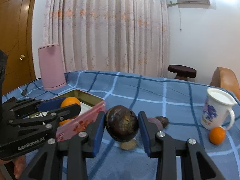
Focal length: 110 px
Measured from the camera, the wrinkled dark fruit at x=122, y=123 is 105 mm away.
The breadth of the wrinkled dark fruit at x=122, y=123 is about 37 mm.
